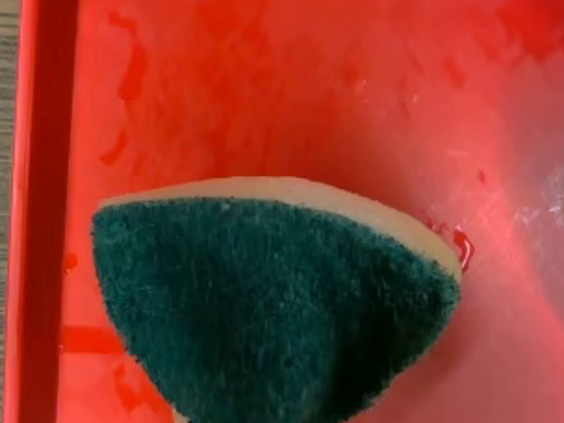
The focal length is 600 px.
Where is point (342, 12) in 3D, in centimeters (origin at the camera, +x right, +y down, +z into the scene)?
(1.9, -6.3, 19.5)

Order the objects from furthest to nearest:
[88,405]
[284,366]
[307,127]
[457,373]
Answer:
[457,373] → [307,127] → [88,405] → [284,366]

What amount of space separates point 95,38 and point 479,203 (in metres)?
0.138

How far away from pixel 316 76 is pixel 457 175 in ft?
0.199

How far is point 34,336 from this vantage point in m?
0.162

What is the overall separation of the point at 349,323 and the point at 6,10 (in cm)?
13.5

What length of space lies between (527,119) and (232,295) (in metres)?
0.173

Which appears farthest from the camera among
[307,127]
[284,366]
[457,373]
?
[457,373]

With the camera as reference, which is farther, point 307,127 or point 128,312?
point 307,127

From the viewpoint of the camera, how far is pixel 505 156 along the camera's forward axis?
0.218 metres

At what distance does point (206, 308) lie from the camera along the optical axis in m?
0.081

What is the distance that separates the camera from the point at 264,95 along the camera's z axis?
0.187 m

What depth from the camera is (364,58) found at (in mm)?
198

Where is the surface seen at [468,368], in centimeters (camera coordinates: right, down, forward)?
(6.6, 5.6, 21.7)

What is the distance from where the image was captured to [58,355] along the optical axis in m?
0.168

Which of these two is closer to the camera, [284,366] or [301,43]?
[284,366]

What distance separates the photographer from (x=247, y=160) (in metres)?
0.186

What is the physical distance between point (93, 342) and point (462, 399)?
13.1cm

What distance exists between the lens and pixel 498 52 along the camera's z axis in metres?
0.215

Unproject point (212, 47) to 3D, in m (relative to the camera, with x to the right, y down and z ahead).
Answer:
(-0.021, -0.049, 0.181)

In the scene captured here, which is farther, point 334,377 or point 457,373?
point 457,373

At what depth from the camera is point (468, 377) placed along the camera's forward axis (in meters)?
0.217

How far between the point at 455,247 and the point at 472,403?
0.057 metres
